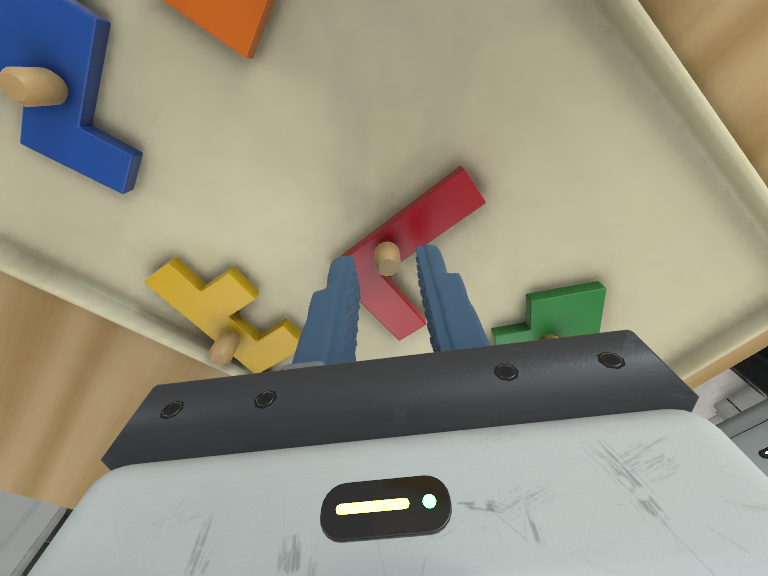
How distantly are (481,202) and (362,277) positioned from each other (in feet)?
0.24

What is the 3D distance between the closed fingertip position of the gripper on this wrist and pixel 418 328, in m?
0.06

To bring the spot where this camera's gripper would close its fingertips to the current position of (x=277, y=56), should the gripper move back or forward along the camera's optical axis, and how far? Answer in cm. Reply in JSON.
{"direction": "back", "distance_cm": 2.0}

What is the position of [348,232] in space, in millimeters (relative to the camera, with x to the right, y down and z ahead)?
(-19, -30, 185)

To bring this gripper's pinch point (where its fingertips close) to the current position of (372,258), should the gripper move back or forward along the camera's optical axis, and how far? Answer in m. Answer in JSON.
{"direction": "forward", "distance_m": 0.020}

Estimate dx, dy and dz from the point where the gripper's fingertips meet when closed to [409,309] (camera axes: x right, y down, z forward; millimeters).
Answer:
(14, 22, 38)

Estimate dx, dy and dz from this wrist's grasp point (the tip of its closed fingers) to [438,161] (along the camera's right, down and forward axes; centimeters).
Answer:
(2.5, -5.3, 0.3)

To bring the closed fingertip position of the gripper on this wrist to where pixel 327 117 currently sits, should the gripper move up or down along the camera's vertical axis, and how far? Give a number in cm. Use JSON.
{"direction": "up", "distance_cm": 6.9}

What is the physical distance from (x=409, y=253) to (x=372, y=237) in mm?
22

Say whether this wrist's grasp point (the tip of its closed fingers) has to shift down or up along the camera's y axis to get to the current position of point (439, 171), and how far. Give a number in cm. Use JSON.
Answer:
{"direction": "up", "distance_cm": 4.9}

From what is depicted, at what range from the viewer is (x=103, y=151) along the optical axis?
0.503 ft

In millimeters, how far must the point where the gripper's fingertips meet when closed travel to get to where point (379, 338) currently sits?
74

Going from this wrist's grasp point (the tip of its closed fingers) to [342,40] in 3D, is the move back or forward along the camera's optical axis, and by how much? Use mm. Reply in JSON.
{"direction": "back", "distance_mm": 22}

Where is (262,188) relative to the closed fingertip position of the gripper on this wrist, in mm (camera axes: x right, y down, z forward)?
(-63, -41, 9)

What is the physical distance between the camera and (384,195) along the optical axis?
0.17 meters

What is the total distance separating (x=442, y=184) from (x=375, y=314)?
8.3cm

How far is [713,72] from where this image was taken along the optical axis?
0.15 meters

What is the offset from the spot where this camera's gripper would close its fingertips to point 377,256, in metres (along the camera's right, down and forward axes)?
(-0.005, -0.006, 0.003)

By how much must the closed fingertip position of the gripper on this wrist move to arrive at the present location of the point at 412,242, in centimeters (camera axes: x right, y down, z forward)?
(1.4, -1.5, 1.6)

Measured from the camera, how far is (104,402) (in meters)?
0.26
